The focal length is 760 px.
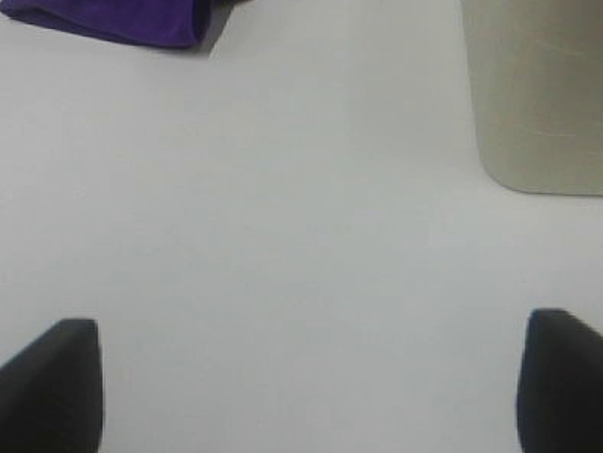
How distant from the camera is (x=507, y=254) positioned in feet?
1.526

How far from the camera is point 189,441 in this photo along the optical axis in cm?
40.3

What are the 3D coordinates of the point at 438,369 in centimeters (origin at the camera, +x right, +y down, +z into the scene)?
(7.5, 7.7, 42.4)

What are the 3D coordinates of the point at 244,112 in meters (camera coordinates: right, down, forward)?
(-0.040, -0.080, 0.533)

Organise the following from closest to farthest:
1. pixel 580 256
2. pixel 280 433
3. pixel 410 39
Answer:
pixel 280 433
pixel 580 256
pixel 410 39

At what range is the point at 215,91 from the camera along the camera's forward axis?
1.791 feet

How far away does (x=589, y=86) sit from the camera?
0.399 metres

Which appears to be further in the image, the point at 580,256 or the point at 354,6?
the point at 354,6

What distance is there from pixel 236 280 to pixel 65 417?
13.85 inches

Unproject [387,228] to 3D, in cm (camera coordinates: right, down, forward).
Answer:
(5.4, 0.1, 47.6)

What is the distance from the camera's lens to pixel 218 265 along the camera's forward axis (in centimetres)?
46.2

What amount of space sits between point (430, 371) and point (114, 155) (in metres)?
0.249

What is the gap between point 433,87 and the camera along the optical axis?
0.546 metres

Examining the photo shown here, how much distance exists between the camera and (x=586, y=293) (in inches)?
17.72

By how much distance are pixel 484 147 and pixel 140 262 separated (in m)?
0.229

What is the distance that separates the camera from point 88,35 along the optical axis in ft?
1.898

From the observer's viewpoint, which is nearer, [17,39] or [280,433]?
[280,433]

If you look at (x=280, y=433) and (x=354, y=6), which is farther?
(x=354, y=6)

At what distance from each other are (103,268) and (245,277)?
85mm

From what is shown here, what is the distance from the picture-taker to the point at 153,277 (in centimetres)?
45.8

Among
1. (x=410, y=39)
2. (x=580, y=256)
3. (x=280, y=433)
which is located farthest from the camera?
(x=410, y=39)

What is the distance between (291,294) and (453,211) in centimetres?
11.8

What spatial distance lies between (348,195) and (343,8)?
0.610 feet
